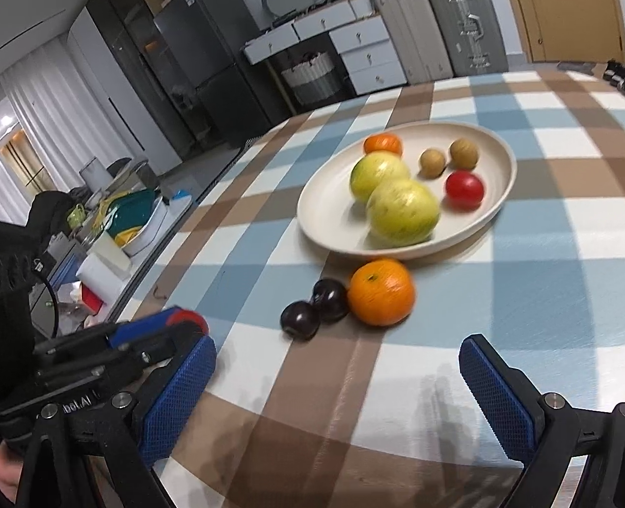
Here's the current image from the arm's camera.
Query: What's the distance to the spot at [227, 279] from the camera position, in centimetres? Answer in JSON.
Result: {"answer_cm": 32.2}
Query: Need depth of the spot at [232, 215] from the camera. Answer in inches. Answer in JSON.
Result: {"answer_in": 17.1}
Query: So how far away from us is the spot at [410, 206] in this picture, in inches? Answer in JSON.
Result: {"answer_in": 7.8}
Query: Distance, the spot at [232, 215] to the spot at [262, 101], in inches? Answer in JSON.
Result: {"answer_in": 96.5}
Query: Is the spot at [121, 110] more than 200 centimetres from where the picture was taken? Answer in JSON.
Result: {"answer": true}
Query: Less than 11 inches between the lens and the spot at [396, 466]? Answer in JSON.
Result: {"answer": true}
